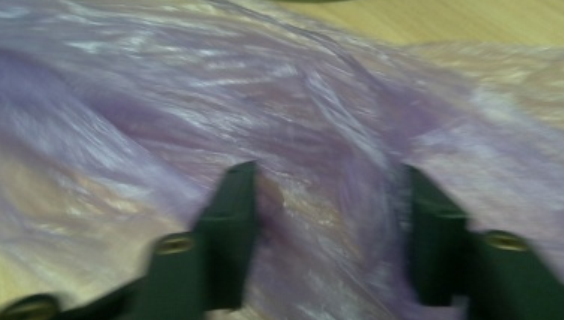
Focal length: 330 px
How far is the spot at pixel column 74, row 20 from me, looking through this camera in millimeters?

It's 162 millimetres away.

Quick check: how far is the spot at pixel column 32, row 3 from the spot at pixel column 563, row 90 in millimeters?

Roughly 255 millimetres.

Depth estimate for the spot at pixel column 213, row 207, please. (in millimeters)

It's roughly 74 millimetres from the lens.

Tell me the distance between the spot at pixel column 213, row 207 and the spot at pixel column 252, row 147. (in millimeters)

Best guess: 35 millimetres.

